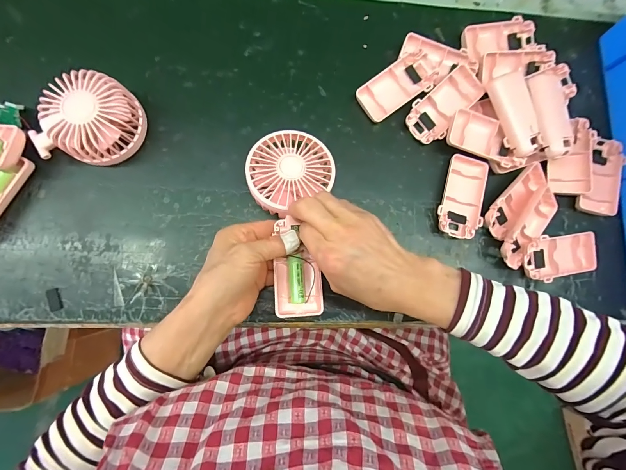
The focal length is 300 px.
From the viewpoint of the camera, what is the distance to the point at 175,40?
14.12 inches

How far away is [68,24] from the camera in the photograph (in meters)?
0.344

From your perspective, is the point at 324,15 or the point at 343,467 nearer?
the point at 343,467

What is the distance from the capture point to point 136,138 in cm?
32.2

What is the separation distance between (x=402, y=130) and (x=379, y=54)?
101 mm

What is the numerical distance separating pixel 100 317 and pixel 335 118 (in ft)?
1.110

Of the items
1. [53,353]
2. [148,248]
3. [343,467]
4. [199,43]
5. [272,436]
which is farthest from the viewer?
[53,353]

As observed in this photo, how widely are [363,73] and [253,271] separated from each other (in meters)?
0.278

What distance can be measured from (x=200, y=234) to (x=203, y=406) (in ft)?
0.572

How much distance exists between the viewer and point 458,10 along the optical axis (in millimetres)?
396

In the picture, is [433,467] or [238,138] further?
[238,138]

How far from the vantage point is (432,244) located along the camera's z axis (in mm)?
357

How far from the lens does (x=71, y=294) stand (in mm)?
317

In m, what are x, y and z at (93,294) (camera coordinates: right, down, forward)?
(-0.229, 0.062, 0.318)

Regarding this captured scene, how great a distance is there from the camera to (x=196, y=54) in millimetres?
359

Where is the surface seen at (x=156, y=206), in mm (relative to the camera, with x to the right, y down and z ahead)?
(-171, -31, 334)

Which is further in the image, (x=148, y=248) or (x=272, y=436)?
(x=148, y=248)

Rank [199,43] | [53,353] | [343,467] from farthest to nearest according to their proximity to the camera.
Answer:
[53,353]
[199,43]
[343,467]

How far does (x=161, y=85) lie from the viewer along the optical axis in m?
0.349

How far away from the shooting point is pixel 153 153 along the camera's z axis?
0.342m

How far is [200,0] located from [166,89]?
122mm

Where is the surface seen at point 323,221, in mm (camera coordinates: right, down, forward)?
(8, -11, 246)

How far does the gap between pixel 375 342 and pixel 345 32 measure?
39.2cm
